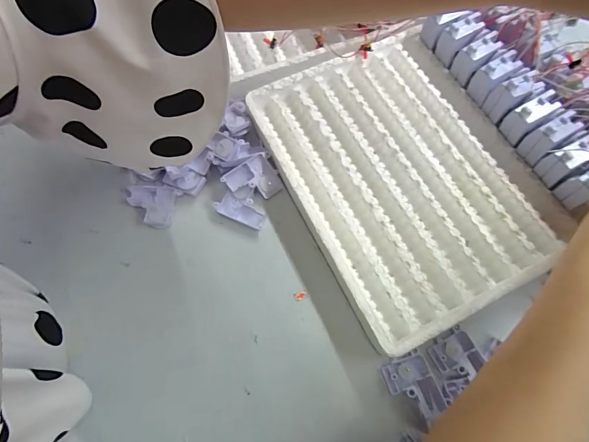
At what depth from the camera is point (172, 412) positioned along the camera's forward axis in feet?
0.948

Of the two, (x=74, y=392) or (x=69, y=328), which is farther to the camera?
(x=69, y=328)

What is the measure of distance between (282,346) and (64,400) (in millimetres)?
162

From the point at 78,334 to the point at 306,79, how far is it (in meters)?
0.328

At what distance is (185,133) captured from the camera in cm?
27.4

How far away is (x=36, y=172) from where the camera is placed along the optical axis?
394 millimetres

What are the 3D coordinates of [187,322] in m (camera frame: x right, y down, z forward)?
(-0.096, 0.092, 0.319)

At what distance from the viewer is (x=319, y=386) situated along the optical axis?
285mm

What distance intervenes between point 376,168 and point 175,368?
0.254 m

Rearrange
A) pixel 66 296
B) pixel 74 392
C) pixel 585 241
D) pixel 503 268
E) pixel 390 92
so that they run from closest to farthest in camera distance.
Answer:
pixel 585 241
pixel 74 392
pixel 503 268
pixel 66 296
pixel 390 92

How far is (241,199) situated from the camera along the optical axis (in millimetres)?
348

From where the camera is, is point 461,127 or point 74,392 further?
point 461,127

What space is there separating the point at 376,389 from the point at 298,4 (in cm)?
27.7

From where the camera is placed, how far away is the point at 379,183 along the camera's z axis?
330mm

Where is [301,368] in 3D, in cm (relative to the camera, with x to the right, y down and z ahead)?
(0.7, 12.4, 29.3)

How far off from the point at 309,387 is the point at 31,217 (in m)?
0.322

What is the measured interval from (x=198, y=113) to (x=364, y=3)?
13.8cm

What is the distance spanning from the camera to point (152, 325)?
0.319 meters

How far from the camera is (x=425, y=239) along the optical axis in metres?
0.304

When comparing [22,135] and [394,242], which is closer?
[394,242]

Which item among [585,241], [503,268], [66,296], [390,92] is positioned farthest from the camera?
[390,92]

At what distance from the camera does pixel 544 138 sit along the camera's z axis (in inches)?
11.81

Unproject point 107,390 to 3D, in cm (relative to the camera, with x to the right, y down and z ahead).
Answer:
(-15.3, 13.9, 29.2)
